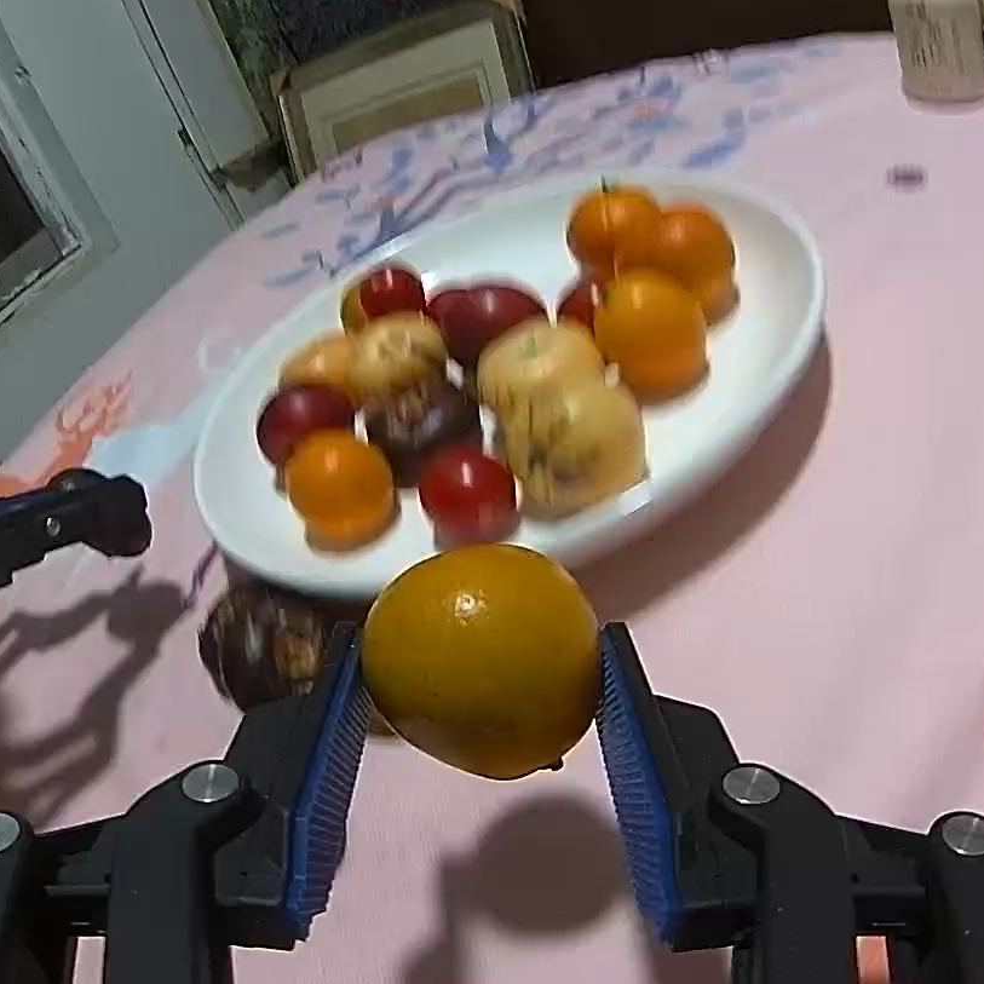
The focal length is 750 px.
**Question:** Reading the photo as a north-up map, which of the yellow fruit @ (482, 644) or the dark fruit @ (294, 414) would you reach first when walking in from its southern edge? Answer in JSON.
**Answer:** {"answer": "the yellow fruit"}

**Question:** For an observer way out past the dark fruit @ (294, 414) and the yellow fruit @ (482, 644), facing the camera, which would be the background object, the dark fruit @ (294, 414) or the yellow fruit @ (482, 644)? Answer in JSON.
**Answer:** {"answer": "the yellow fruit"}

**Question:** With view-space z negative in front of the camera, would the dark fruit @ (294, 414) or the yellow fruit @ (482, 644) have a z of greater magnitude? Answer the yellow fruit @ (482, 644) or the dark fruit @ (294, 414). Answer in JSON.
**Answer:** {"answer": "the dark fruit"}

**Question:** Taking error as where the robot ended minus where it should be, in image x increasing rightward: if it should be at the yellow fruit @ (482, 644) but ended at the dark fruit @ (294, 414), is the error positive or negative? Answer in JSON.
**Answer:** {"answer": "negative"}

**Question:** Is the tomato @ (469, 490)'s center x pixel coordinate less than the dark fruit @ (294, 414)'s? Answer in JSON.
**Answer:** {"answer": "no"}

